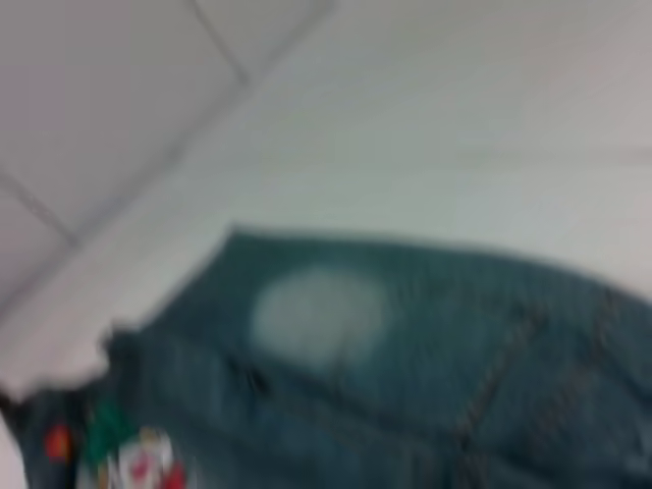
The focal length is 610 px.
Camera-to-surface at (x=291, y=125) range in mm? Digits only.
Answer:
836
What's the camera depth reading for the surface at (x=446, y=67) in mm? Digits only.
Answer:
712
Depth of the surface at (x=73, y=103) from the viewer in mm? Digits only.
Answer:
865
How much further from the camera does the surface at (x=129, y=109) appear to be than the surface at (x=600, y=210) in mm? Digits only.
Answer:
500
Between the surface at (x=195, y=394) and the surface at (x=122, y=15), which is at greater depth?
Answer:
surface at (x=122, y=15)
